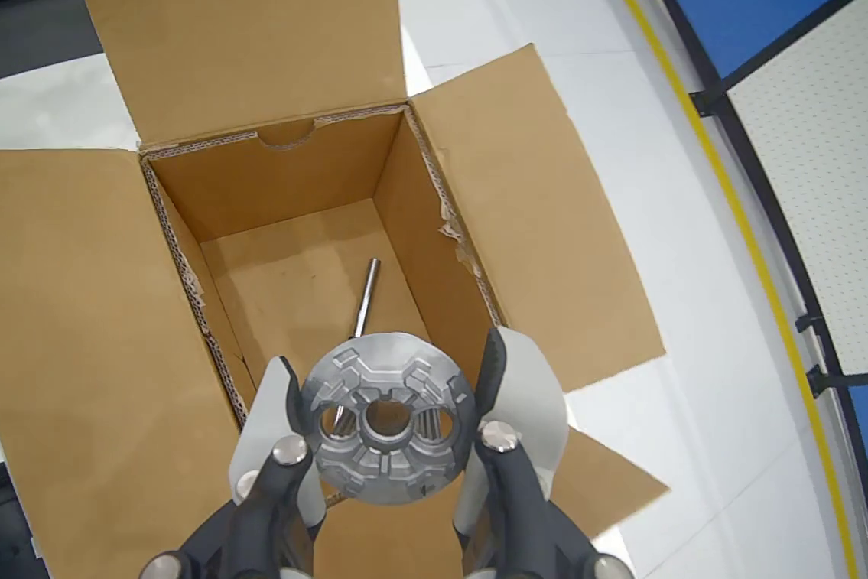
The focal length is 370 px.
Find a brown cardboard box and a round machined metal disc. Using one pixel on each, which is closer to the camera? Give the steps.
Brown cardboard box: pixel (131, 294), depth ≈ 23.9 cm
Round machined metal disc: pixel (389, 408), depth ≈ 11.0 cm
Comparison: 11.0 < 23.9
Closer to the camera: round machined metal disc
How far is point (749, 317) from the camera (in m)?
1.613
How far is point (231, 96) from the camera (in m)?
0.276
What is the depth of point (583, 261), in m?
0.320
